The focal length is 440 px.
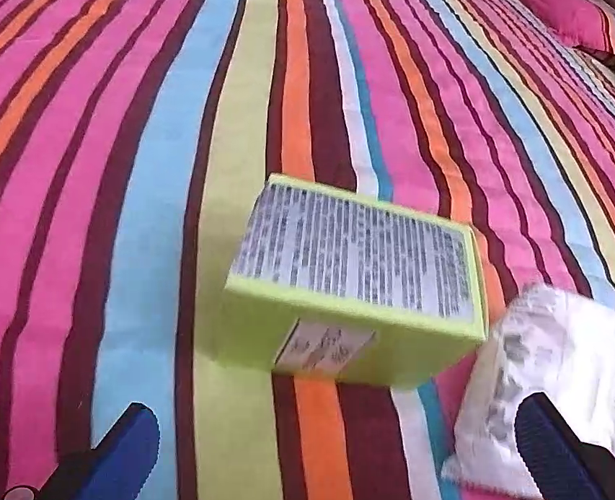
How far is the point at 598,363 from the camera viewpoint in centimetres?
15.0

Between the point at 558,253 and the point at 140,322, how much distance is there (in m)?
0.247

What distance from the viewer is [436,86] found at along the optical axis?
348 mm

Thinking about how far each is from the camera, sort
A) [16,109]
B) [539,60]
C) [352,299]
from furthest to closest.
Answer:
[539,60], [16,109], [352,299]

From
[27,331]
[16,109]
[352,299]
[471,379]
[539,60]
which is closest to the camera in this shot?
[352,299]

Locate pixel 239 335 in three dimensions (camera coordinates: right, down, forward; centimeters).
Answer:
(-2.2, 2.8, 14.1)

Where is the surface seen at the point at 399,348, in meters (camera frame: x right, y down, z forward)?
(0.030, 0.032, 0.141)

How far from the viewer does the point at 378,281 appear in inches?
5.22

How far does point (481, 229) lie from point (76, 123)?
0.793ft

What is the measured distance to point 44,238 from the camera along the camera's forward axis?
17.5 centimetres

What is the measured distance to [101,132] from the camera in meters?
0.221

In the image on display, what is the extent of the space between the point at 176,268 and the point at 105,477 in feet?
0.372

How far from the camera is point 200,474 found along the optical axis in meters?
0.135

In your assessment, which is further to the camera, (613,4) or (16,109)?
(613,4)

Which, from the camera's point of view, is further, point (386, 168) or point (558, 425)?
point (386, 168)

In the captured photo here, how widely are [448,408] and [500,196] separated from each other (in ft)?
0.520

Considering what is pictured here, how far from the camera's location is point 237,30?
32.2cm

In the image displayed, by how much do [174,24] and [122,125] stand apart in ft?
0.453

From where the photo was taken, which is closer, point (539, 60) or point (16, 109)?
point (16, 109)

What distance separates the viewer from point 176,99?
25.1 centimetres

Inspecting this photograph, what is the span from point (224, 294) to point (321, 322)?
0.029 m

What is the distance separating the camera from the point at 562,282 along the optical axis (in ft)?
0.783

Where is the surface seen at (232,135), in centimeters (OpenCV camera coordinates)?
(-4.2, -6.4, 24.1)
